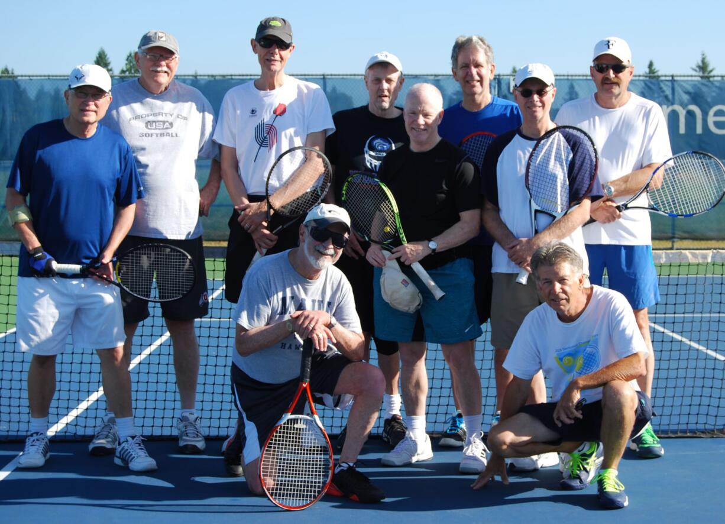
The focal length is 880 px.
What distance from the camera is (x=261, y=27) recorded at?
4.68 metres

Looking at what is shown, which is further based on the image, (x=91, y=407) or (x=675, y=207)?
(x=91, y=407)

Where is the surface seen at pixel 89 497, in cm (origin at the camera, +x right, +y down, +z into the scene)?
(-123, 106, 399)

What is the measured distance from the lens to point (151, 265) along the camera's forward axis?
14.9ft

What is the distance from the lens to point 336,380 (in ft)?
13.5

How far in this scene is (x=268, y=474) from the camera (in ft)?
12.6

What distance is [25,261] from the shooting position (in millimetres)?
4316

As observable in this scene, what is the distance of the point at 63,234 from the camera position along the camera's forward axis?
14.1 feet

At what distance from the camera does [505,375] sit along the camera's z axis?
4555 mm

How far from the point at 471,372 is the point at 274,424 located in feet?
3.37

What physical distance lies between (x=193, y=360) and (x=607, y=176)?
238cm

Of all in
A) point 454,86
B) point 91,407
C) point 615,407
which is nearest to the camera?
point 615,407

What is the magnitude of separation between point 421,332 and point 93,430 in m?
2.10

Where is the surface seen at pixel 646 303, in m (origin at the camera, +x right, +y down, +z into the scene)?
(1.46, 0.21, 4.55)

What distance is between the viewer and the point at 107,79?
4.36m

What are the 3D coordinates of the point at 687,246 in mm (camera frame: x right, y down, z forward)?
(4738, -228, 12883)

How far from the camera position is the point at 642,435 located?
4.56 m

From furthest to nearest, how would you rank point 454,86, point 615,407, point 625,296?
1. point 454,86
2. point 625,296
3. point 615,407

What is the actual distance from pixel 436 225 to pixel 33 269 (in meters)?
1.98

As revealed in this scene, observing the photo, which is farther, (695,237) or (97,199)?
(695,237)

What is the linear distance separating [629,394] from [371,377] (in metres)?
1.13

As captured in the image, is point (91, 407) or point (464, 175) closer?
point (464, 175)

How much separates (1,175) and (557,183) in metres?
11.1
